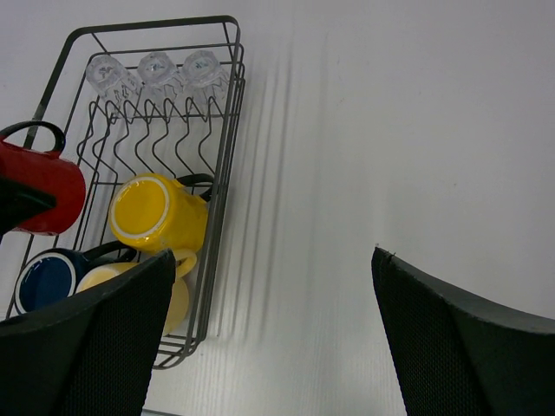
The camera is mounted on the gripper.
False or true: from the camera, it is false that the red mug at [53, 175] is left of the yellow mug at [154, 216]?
false
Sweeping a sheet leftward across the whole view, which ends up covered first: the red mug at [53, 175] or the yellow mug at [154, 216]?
the yellow mug
